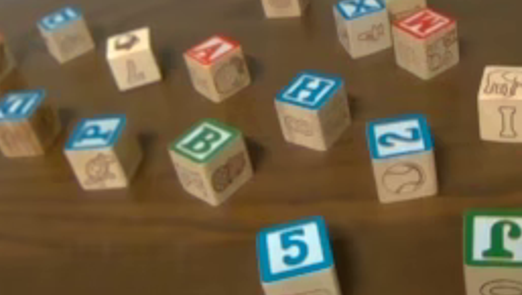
The pale picture cube at (399,141) less wide than 0.7 inches?
A: Yes
B: No
-> B
